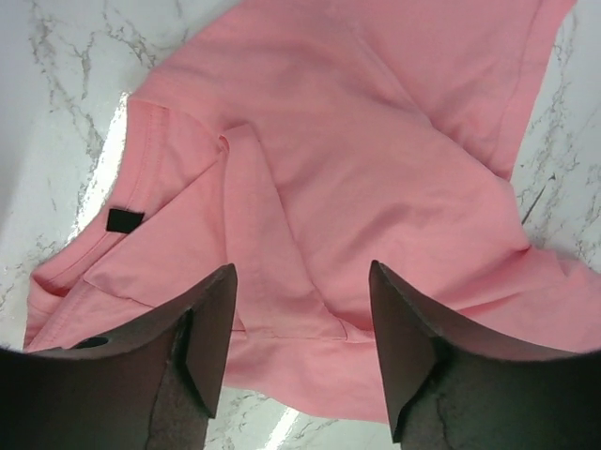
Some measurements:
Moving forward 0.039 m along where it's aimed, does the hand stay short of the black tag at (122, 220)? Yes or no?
yes
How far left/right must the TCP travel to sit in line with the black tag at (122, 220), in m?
left 0.120 m
